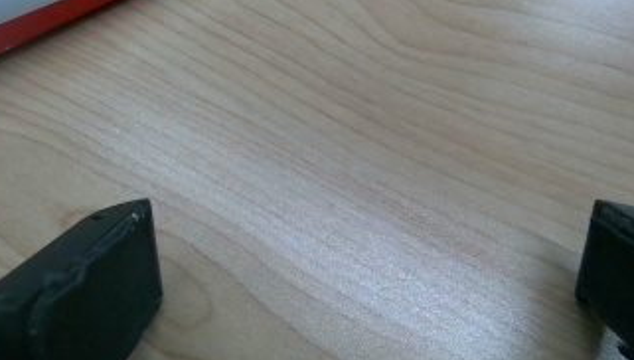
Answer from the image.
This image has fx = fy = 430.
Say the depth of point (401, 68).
12.7 centimeters

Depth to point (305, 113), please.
12.0 centimeters

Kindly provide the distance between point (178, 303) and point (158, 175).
3.4 centimeters

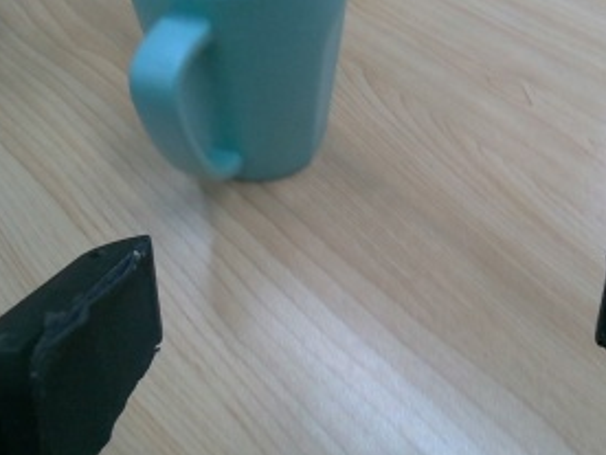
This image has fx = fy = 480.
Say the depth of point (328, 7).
16.8 centimeters

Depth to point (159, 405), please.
17.7 centimeters

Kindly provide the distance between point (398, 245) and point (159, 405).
11.6 centimeters

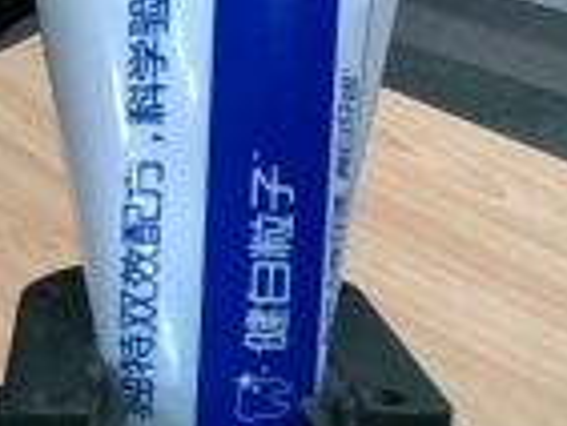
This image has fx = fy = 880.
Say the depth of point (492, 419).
32.1 centimeters

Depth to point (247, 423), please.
7.9 centimeters

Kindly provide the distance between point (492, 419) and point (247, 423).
25.9 centimeters

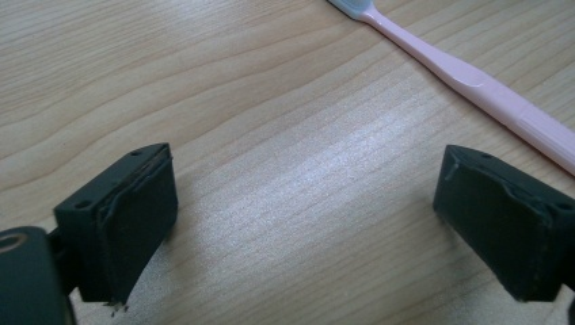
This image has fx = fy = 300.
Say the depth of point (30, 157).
10.6 centimeters

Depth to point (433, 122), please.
11.5 centimeters

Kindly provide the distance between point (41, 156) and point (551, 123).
19.3 centimeters

